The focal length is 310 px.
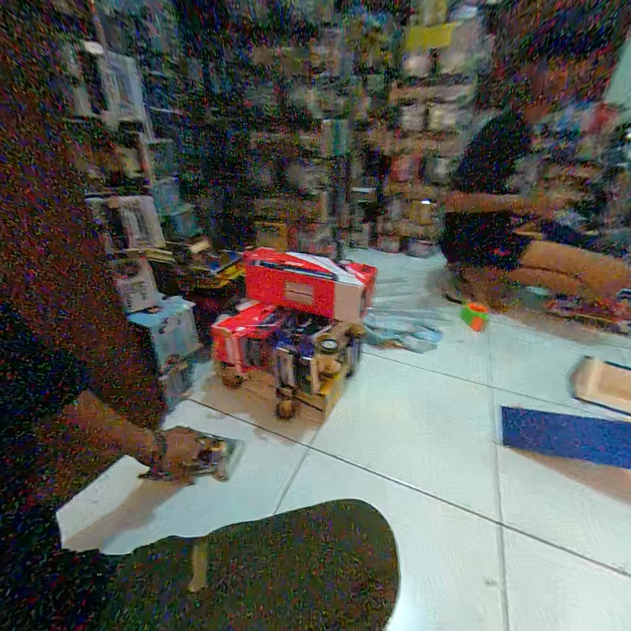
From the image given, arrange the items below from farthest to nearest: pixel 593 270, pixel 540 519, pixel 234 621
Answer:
pixel 593 270 → pixel 540 519 → pixel 234 621

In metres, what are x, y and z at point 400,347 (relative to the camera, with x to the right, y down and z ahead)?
(0.278, 0.105, 1.008)

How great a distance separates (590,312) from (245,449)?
1253mm

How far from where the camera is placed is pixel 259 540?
0.422 m

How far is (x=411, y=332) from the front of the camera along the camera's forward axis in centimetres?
105.2

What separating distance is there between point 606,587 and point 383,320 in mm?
741

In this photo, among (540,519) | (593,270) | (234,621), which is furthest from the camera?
(593,270)

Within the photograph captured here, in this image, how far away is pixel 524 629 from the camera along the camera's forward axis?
1.570 ft

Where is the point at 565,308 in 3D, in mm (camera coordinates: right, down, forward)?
(927, -24, 1142)

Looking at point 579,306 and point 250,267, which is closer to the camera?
point 250,267

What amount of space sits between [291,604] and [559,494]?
59.2cm

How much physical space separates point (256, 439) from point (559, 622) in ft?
1.953

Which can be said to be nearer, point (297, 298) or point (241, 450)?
point (241, 450)

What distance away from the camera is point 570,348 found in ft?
3.466

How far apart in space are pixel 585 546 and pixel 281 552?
1.893 ft

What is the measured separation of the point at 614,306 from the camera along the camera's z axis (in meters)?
1.063

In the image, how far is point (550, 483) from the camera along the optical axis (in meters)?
0.654

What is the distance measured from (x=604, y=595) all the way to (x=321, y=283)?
28.89 inches

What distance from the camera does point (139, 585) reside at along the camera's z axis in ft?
1.247

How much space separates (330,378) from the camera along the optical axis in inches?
28.50

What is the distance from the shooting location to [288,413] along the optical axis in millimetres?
765

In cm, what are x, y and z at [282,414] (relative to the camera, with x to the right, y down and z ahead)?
(-8.2, 24.7, 76.5)

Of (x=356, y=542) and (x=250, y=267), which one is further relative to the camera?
(x=250, y=267)
